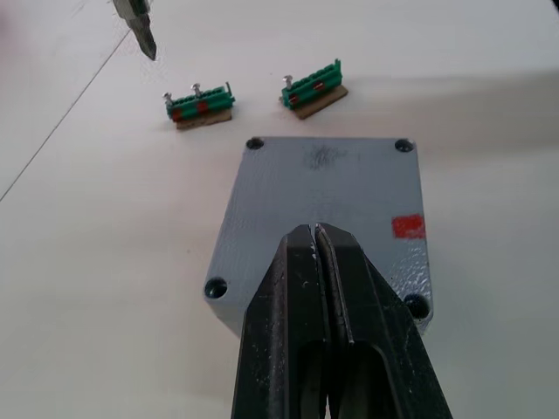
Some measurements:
Prompt: the lid at pixel (325, 196) further from lens than point (37, 189)
Write 1 for yes and 0 for no.
Response: 0

Prompt: Is point (320, 96) nearer than 0.1 meters to the camera or not? Write 1 for yes and 0 for no.
Response: 0

Prompt: Give me the depth of point (279, 205). (in m) Tell me briefly.
Response: Looks like 0.127 meters.

Prompt: Tell me the distance from the viewpoint to point (358, 202). (in m) Tell me briefly.
Response: 0.124 meters or so.

Prompt: Give an estimate of the distance between point (254, 167) and the lid at pixel (325, 196). (in m) Answer in a sentence.
Response: I'd say 0.033 meters.

